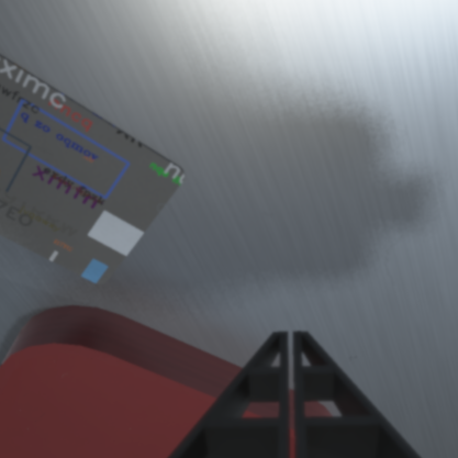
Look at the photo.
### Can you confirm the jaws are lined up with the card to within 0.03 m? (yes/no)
No

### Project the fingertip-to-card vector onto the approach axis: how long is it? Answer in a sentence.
That'd be 0.05 m.

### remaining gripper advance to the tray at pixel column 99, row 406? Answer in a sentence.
The tray is 0.05 m ahead.

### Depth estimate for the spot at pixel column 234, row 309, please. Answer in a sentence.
Its depth is about 0.18 m.

